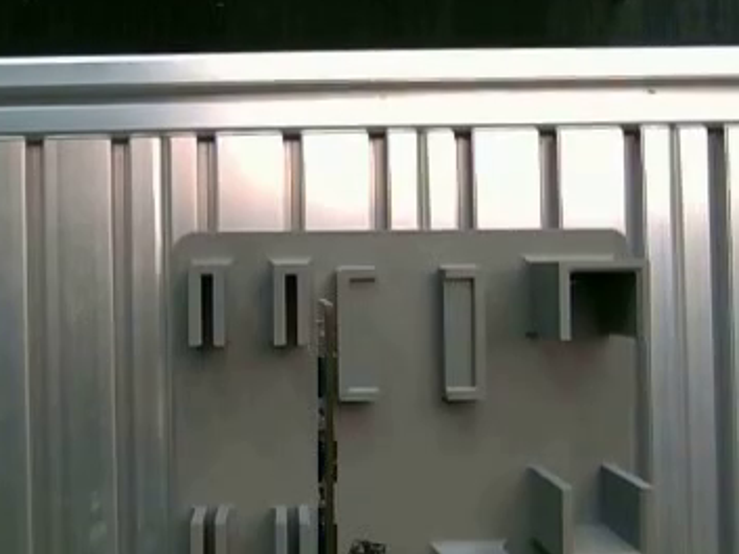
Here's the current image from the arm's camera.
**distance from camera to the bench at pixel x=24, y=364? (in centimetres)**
36.5cm.

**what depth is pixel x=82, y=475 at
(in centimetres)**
36.9cm.

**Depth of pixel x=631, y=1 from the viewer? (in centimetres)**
124.8cm.

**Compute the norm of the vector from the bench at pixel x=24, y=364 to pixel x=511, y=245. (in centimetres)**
22.9cm.

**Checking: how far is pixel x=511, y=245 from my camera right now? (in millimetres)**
387mm.

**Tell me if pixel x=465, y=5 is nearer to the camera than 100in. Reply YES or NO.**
YES.

